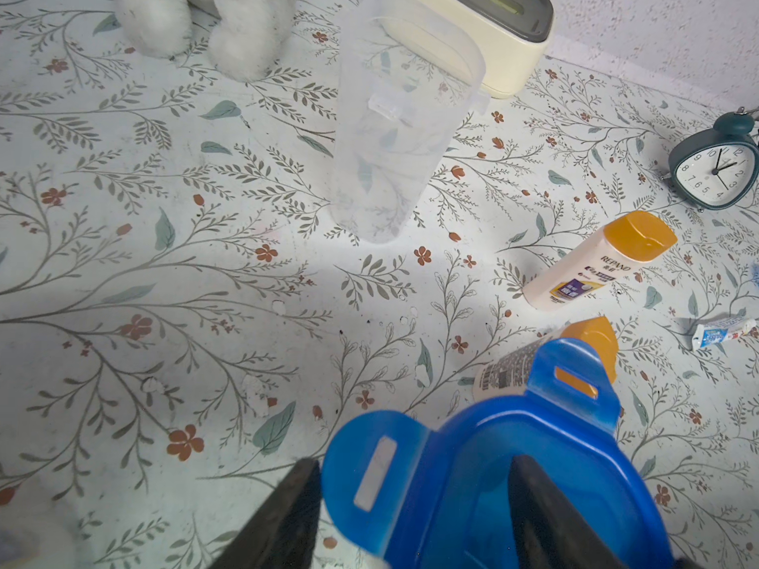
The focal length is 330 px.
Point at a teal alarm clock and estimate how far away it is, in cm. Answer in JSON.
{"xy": [716, 161], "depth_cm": 40.3}
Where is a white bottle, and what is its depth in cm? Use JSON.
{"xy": [636, 238], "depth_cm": 21.3}
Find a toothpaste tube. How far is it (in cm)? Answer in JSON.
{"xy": [722, 329], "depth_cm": 34.5}
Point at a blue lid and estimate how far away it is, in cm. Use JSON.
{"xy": [431, 518], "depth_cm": 8.6}
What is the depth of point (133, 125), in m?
0.256
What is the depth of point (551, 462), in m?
0.099
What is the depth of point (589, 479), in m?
0.099
